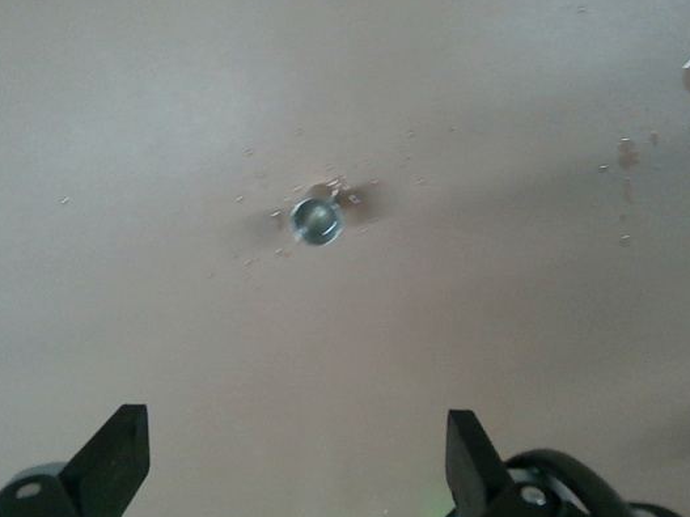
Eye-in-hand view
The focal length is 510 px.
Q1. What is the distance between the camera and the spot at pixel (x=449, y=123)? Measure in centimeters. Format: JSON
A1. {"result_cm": 57.2}

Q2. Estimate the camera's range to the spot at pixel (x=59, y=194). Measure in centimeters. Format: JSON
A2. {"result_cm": 59.9}

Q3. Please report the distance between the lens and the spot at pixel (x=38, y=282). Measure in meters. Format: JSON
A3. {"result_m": 0.631}

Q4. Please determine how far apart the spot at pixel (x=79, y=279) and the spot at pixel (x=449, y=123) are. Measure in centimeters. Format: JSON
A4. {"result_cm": 49.2}

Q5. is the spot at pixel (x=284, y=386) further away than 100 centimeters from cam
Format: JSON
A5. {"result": false}

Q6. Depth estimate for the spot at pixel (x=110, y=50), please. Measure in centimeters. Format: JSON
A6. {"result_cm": 55.2}

